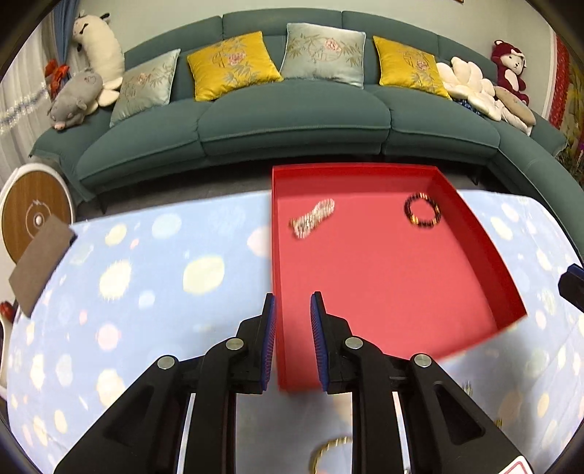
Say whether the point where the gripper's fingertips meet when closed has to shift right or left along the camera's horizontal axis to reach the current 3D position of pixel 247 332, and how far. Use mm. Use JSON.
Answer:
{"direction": "left", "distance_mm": 19}

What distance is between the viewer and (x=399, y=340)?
175 millimetres

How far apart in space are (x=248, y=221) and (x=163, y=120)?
0.772m

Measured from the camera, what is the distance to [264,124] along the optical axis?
67.6cm

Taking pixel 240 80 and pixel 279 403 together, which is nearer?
pixel 279 403

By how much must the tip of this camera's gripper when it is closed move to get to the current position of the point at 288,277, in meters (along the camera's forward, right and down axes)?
(0.093, -0.004, -0.003)

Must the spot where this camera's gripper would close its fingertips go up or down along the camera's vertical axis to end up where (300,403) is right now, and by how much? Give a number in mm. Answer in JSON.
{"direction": "down", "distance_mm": 90}

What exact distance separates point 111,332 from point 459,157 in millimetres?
1257

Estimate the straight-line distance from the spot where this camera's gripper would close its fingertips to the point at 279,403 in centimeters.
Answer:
9.3

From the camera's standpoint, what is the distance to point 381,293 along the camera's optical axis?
8.17 inches

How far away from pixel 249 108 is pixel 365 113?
0.412 m

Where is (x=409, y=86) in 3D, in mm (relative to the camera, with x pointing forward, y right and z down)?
(828, 592, -806)

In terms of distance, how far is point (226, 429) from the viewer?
0.138 feet

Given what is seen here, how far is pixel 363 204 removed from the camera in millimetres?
290

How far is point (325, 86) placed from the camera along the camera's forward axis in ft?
2.555

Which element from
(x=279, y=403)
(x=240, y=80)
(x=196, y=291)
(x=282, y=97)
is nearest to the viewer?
(x=279, y=403)

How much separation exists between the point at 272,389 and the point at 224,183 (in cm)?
99.1

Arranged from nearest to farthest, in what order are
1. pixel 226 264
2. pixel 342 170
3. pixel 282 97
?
pixel 226 264
pixel 342 170
pixel 282 97

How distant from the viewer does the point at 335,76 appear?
850mm

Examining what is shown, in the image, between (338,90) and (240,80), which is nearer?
(338,90)

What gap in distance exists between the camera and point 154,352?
17.2 cm

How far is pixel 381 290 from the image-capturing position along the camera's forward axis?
211 mm

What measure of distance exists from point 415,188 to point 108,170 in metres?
1.062

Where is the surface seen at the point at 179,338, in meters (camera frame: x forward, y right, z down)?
(0.184, -0.109, 0.089)

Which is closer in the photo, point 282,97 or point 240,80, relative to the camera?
point 282,97

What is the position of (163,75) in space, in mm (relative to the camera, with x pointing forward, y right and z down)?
(766, -664, -871)

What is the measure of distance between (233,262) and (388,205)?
8.45 inches
